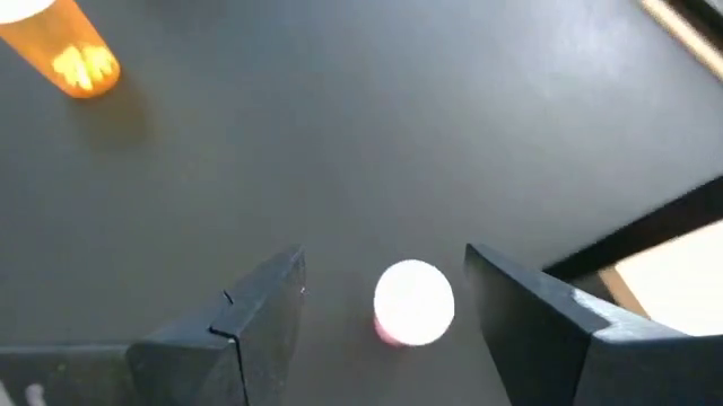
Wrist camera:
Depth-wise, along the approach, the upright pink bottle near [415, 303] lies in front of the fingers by 8 millimetres.
